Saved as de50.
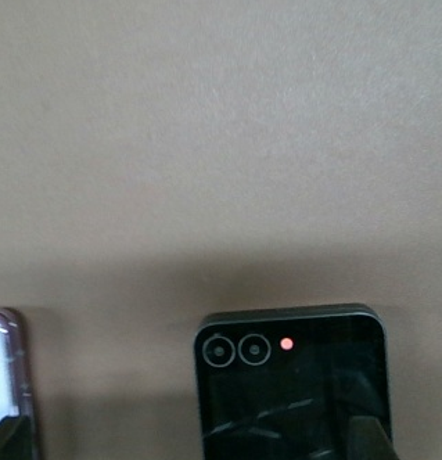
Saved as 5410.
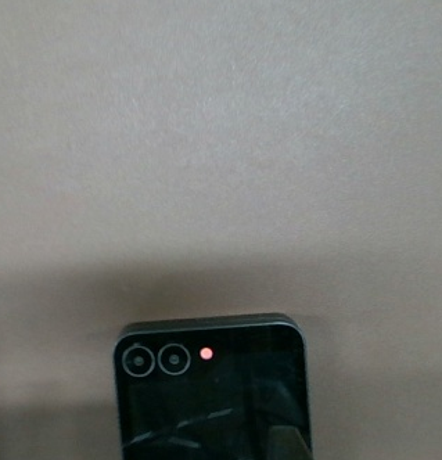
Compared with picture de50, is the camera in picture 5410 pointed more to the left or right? right
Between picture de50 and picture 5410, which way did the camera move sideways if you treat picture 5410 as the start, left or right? left
